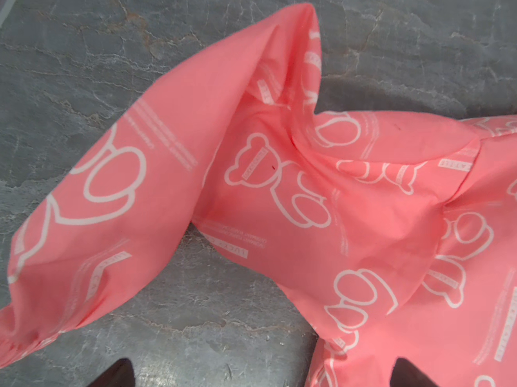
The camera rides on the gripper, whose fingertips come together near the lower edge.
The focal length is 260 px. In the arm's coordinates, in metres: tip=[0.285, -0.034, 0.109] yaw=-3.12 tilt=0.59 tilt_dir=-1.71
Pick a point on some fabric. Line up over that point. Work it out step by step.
Fabric: pixel (434, 233)
Going straight down, the gripper lands at: (244, 315)
Gap right in the picture ≈ 0.128 m
Gap up in the picture ≈ 0.054 m
Picture right, in the arm's axes = (cos(yaw), sin(yaw)) = (cos(-3.12), sin(-3.12)) = (-1.000, -0.022)
Picture up, in the arm's axes = (-sin(yaw), cos(yaw)) = (0.022, -1.000)
Move = gap right * picture right + gap up * picture up = 0.128 * (-1.000, -0.022) + 0.054 * (0.022, -1.000) = (-0.127, -0.057) m
Target = tip + move = (0.285, -0.034) + (-0.127, -0.057) = (0.158, -0.091) m
Distance to move = sqrt((-0.127)^2 + (-0.057)^2) = 0.139 m
Lined up to begin with (within 0.02 m)? 0.139 >= 0.02, so no
